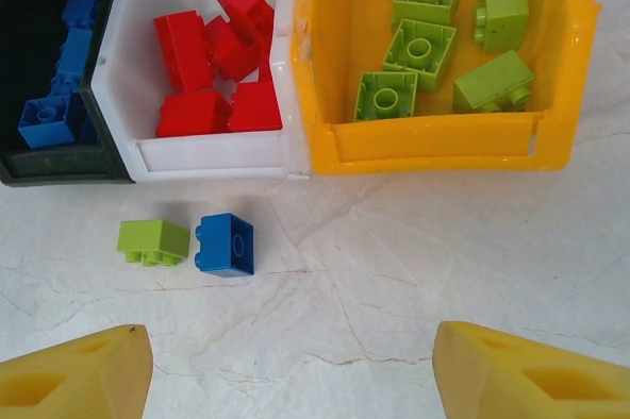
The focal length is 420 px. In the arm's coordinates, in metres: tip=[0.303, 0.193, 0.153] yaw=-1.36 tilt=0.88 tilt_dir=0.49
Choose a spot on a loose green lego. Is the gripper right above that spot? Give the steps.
Loose green lego: pixel (153, 241)
Where the gripper would land: (377, 348)
Error right in the image ≈ -0.122 m
Error up in the image ≈ 0.061 m
Image right, in the arm's axes = (cos(yaw), sin(yaw)) = (cos(-1.36), sin(-1.36)) = (0.209, -0.978)
Image up, in the arm's axes = (-sin(yaw), cos(yaw)) = (0.978, 0.209)
Move = error right · image right + error up · image up = -0.122 · (0.209, -0.978) + 0.061 · (0.978, 0.209) = (0.034, 0.132) m
Goal = tip + move = (0.303, 0.193) + (0.034, 0.132) = (0.337, 0.325) m
Distance to move = √(0.034² + 0.132²) = 0.136 m
Lined up (within 0.02 m)? 0.136 ≥ 0.02, so no
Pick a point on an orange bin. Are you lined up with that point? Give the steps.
Orange bin: pixel (433, 144)
Where the gripper would land: (377, 348)
Error right in the image ≈ 0.039 m
Error up in the image ≈ 0.089 m
Image right, in the arm's axes = (cos(yaw), sin(yaw)) = (cos(-1.36), sin(-1.36)) = (0.209, -0.978)
Image up, in the arm's axes = (-sin(yaw), cos(yaw)) = (0.978, 0.209)
Move = error right · image right + error up · image up = 0.039 · (0.209, -0.978) + 0.089 · (0.978, 0.209) = (0.095, -0.020) m
Goal = tip + move = (0.303, 0.193) + (0.095, -0.020) = (0.398, 0.173) m
Distance to move = √(0.095² + (-0.020)²) = 0.097 m
Lined up (within 0.02 m)? 0.097 ≥ 0.02, so no
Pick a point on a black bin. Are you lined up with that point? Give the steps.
Black bin: pixel (14, 158)
Where the gripper would land: (377, 348)
Error right in the image ≈ -0.237 m
Error up in the image ≈ 0.127 m
Image right, in the arm's axes = (cos(yaw), sin(yaw)) = (cos(-1.36), sin(-1.36)) = (0.209, -0.978)
Image up, in the arm's axes = (-sin(yaw), cos(yaw)) = (0.978, 0.209)
Move = error right · image right + error up · image up = -0.237 · (0.209, -0.978) + 0.127 · (0.978, 0.209) = (0.075, 0.258) m
Goal = tip + move = (0.303, 0.193) + (0.075, 0.258) = (0.378, 0.451) m
Distance to move = √(0.075² + 0.258²) = 0.269 m
Lined up (within 0.02 m)? 0.269 ≥ 0.02, so no
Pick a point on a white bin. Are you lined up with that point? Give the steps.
White bin: pixel (210, 155)
Where the gripper would land: (377, 348)
Error right in the image ≈ -0.079 m
Error up in the image ≈ 0.103 m
Image right, in the arm's axes = (cos(yaw), sin(yaw)) = (cos(-1.36), sin(-1.36)) = (0.209, -0.978)
Image up, in the arm's axes = (-sin(yaw), cos(yaw)) = (0.978, 0.209)
Move = error right · image right + error up · image up = -0.079 · (0.209, -0.978) + 0.103 · (0.978, 0.209) = (0.084, 0.099) m
Goal = tip + move = (0.303, 0.193) + (0.084, 0.099) = (0.387, 0.292) m
Distance to move = √(0.084² + 0.099²) = 0.130 m
Lined up (within 0.02 m)? 0.130 ≥ 0.02, so no
